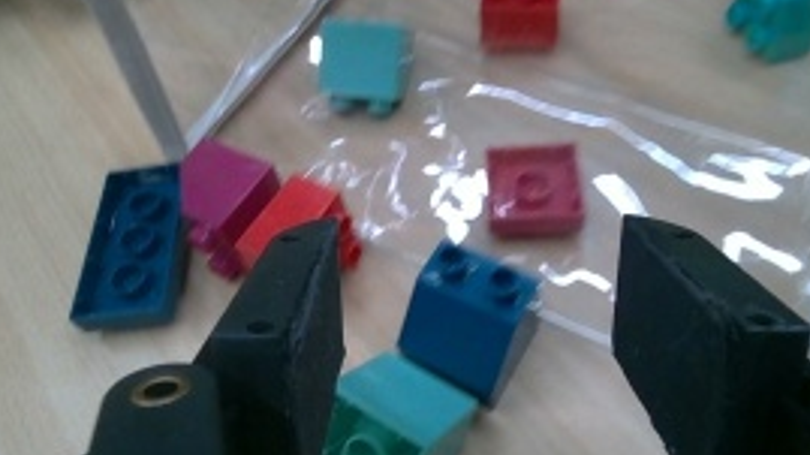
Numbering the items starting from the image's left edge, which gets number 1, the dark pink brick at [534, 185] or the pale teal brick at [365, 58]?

the pale teal brick

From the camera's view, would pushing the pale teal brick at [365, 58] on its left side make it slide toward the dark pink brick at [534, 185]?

yes

